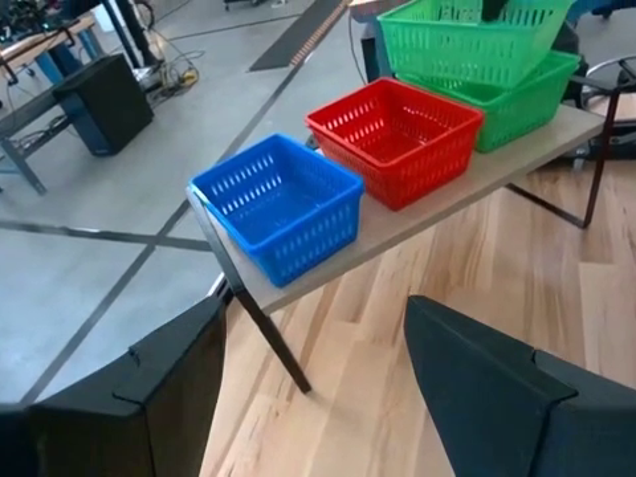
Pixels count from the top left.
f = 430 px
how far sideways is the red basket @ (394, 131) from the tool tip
11.8 cm right
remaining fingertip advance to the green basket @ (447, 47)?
36.2 cm
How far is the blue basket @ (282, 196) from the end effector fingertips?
36.3 cm
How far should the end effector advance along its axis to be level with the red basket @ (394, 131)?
42.0 cm
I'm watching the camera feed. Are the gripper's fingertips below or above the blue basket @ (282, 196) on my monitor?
below
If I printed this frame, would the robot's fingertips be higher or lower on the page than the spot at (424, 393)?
higher
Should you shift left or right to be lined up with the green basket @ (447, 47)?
right
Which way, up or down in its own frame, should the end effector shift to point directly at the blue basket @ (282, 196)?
down
